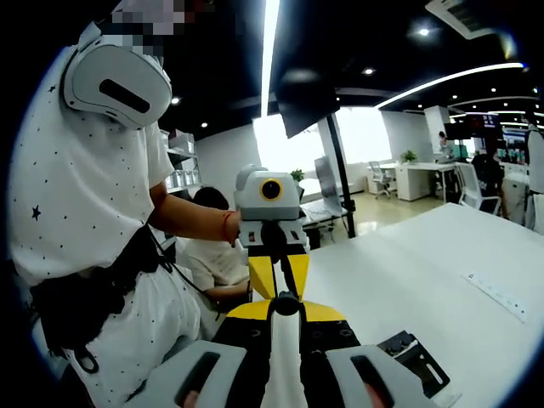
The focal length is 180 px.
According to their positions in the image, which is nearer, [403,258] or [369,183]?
[403,258]

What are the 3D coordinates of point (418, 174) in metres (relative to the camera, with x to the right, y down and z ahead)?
(3.006, -0.863, 3.003)

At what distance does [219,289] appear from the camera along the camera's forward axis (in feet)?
2.753

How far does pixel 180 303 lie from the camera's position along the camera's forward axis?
8.81 inches

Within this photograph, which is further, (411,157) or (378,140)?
(378,140)

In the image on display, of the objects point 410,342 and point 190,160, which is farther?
point 190,160

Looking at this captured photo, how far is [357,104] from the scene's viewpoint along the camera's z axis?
13.842 ft

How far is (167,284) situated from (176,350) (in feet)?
0.363

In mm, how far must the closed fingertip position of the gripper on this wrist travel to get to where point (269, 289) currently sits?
31

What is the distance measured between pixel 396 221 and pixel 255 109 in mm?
4150

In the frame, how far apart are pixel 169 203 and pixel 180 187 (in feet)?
7.342

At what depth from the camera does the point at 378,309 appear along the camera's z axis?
0.327m

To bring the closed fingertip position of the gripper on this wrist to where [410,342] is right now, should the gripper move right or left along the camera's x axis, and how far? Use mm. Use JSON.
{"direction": "right", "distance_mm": 199}

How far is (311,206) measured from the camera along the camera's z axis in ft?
3.079

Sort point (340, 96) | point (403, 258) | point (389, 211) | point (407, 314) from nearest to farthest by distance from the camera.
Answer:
point (407, 314)
point (403, 258)
point (389, 211)
point (340, 96)

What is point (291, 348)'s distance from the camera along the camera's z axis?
0.959ft

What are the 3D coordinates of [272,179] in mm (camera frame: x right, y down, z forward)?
(-10, -43, 221)

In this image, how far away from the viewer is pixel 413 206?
9.467 feet

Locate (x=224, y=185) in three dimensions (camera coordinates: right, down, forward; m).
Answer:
(-1.445, -0.748, 4.510)

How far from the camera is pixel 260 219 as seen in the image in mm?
240

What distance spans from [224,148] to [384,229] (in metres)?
4.526

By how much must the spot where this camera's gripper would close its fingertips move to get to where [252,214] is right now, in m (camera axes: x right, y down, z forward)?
(-0.041, -0.061, 0.109)

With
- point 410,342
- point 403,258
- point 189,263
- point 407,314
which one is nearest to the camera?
point 410,342

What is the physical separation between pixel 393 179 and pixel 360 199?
3.380 ft

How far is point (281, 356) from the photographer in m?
0.276

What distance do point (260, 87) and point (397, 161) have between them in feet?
13.872

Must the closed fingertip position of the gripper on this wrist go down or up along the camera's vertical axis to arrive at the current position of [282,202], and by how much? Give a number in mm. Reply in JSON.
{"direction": "up", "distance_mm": 77}
